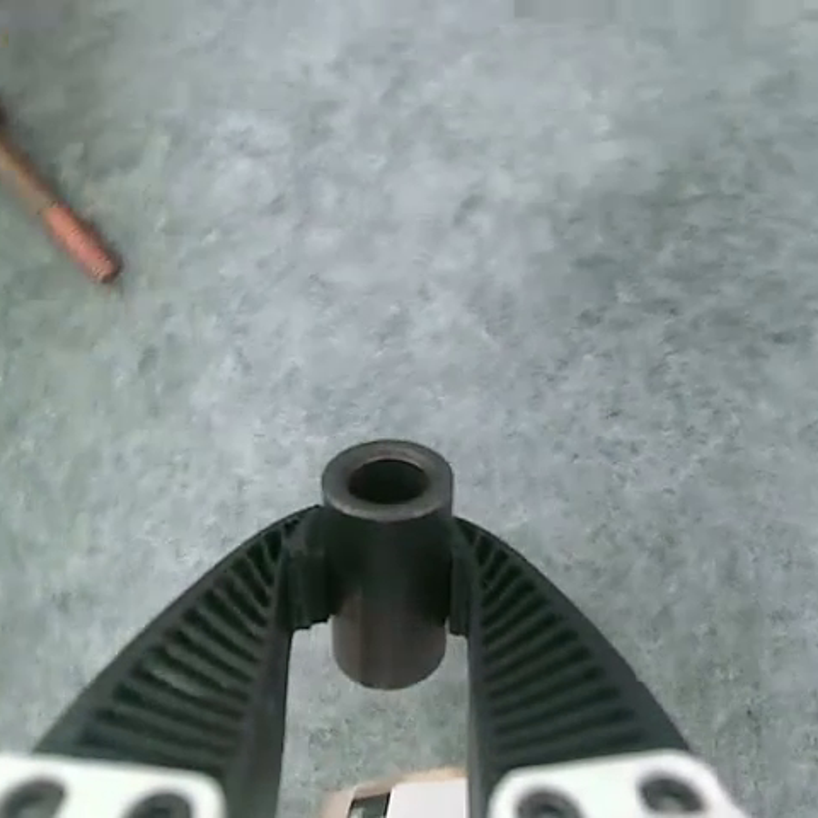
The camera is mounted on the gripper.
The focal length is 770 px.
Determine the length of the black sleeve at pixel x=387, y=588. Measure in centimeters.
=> Roughly 4.1 centimeters
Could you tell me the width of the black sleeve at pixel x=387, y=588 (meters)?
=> Roughly 0.025 meters
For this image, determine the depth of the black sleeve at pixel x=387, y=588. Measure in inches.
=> Roughly 4.6 inches
